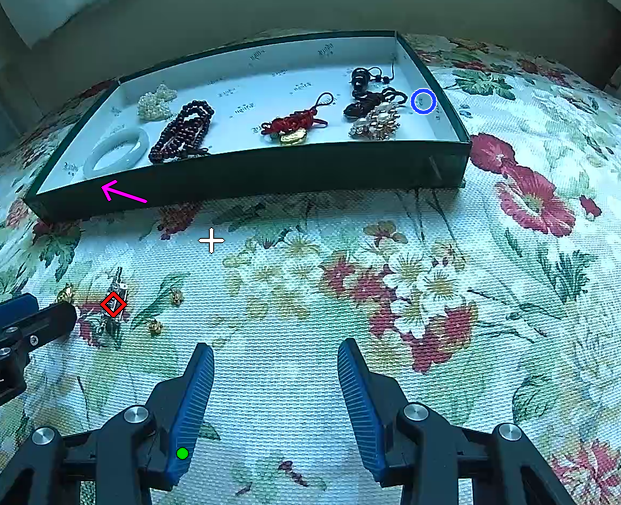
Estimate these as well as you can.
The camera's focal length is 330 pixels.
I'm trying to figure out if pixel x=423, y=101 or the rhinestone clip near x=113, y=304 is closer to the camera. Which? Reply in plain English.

The rhinestone clip near x=113, y=304, by the look of it.

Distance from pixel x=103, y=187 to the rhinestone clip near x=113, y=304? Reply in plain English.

Approximately 8.5 centimetres.

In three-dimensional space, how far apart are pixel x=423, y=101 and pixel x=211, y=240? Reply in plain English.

Close to 19.5 centimetres.

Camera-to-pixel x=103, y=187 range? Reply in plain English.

The camera is 18.9 centimetres from pixel x=103, y=187.

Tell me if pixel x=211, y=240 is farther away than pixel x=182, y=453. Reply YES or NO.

YES

